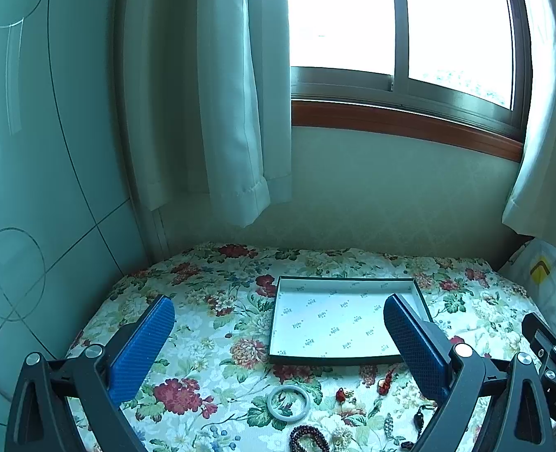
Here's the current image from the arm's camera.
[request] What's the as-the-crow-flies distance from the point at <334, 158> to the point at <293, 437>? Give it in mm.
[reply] Around 650 mm.
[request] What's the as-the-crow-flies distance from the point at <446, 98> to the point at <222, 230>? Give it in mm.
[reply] Around 870 mm.
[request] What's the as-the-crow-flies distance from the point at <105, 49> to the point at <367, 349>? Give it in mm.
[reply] Around 993 mm.
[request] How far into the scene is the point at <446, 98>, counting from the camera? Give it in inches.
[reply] Close to 24.1 in.
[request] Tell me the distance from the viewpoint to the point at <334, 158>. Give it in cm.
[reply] 67.0 cm from the camera.
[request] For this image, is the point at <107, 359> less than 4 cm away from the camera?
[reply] No.
